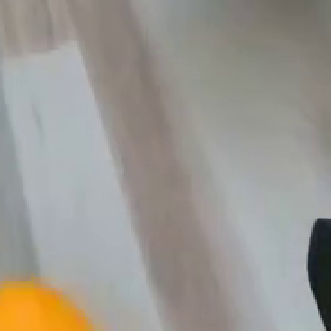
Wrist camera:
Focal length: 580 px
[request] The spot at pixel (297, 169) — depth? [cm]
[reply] The camera is 27.8 centimetres from the spot at pixel (297, 169).
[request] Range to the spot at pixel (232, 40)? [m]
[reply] That's 0.314 metres.
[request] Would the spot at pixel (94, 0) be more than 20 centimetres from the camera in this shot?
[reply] yes
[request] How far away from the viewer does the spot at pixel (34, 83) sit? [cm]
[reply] Roughly 29.4 centimetres from the viewpoint.
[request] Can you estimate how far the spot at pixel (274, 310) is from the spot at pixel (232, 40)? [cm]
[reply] Roughly 14.1 centimetres.
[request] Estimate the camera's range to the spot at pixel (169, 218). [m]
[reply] Its depth is about 0.263 metres.
